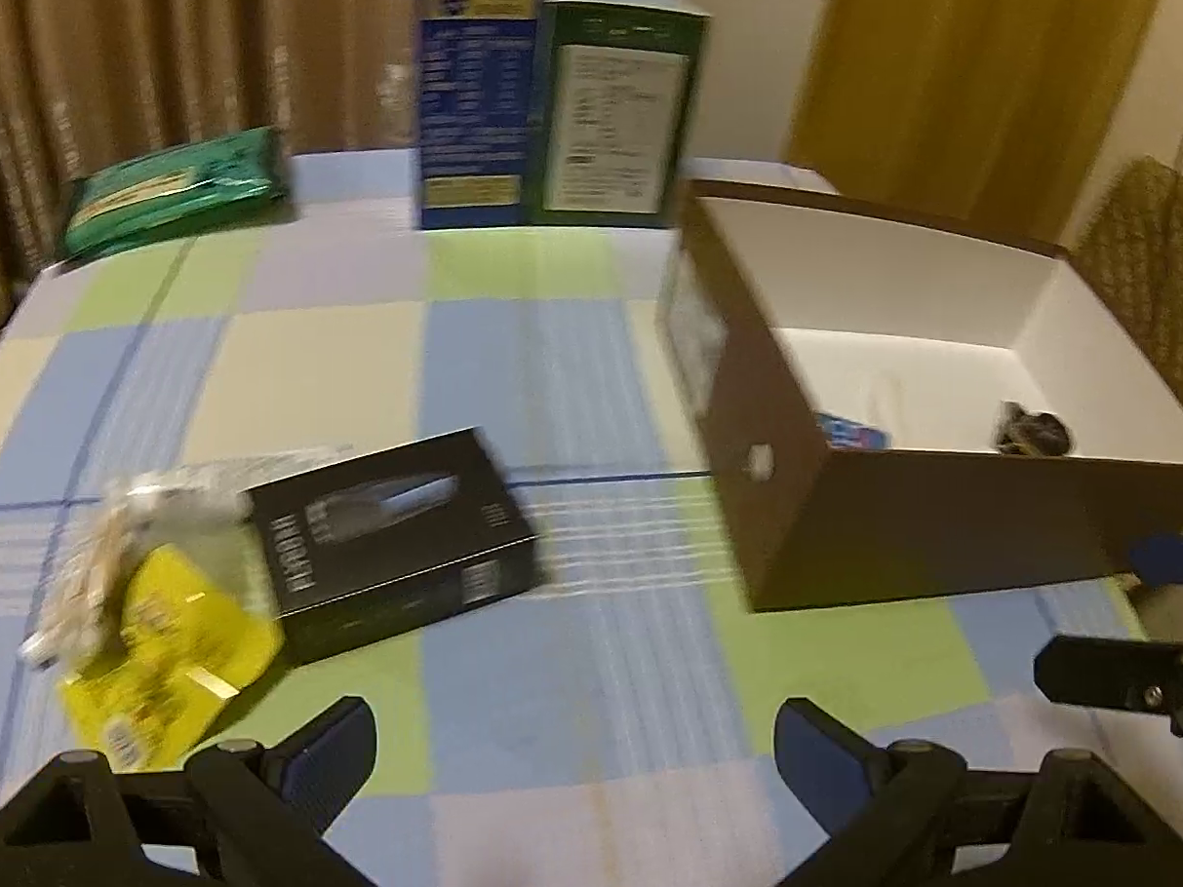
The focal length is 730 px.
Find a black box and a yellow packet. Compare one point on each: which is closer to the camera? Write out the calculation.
Black box: at (395, 540), depth ~ 31.8 cm
Yellow packet: at (145, 699), depth ~ 27.7 cm
Compare the depths: 27.7 < 31.8
Closer to the camera: yellow packet
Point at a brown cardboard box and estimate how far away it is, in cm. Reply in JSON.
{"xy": [802, 307], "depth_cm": 50.8}
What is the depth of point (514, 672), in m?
0.333
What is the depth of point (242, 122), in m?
1.172
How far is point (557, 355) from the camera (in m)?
0.475
